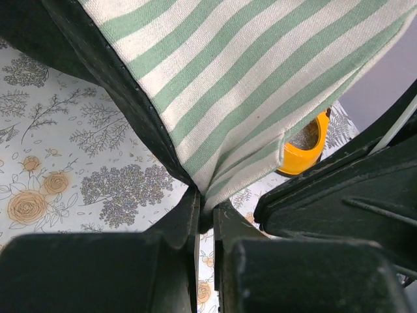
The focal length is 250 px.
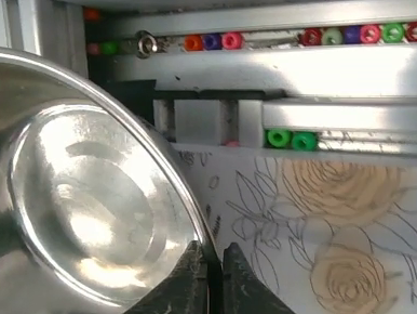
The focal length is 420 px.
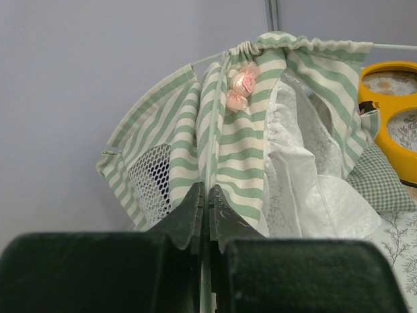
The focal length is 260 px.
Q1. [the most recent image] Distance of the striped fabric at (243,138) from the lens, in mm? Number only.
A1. 200

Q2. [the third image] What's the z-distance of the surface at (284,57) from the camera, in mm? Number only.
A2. 231

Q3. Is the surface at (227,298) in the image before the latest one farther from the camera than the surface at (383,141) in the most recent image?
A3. no

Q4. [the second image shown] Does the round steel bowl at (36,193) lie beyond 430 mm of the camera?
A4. no

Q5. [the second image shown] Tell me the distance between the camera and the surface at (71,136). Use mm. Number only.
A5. 177

